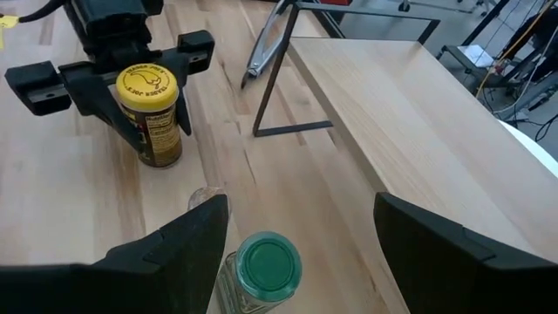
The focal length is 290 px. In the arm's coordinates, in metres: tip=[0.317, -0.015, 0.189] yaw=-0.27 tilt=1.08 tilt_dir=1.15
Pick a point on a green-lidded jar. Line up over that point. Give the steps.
Green-lidded jar: pixel (261, 270)
Going straight down, the gripper lands at: (256, 278)
Offset right in the image ≈ 0.003 m
Offset up in the image ≈ 0.004 m
Image right, in the arm's axes = (cos(yaw), sin(yaw)) = (cos(-0.27), sin(-0.27)) = (0.964, -0.267)
Image up, in the arm's axes = (-sin(yaw), cos(yaw)) = (0.267, 0.964)
Move = offset right × image right + offset up × image up = 0.003 × (0.964, -0.267) + 0.004 × (0.267, 0.964) = (0.004, 0.003) m
Target = tip + move = (0.317, -0.015) + (0.004, 0.003) = (0.321, -0.012) m
Length of the move = √(0.004² + 0.003²) = 0.005 m
Lined up already (within 0.02 m)? 0.005 < 0.02, so yes
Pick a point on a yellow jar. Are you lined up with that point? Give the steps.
Yellow jar: pixel (150, 118)
Going straight down, the gripper lands at: (256, 278)
Offset right in the image ≈ -0.099 m
Offset up in the image ≈ 0.132 m
Image right, in the arm's axes = (cos(yaw), sin(yaw)) = (cos(-0.27), sin(-0.27)) = (0.964, -0.267)
Image up, in the arm's axes = (-sin(yaw), cos(yaw)) = (0.267, 0.964)
Move = offset right × image right + offset up × image up = -0.099 × (0.964, -0.267) + 0.132 × (0.267, 0.964) = (-0.060, 0.154) m
Target = tip + move = (0.317, -0.015) + (-0.060, 0.154) = (0.257, 0.139) m
Length of the move = √((-0.060)² + 0.154²) = 0.165 m
Lined up (within 0.02 m)? 0.165 ≥ 0.02, so no
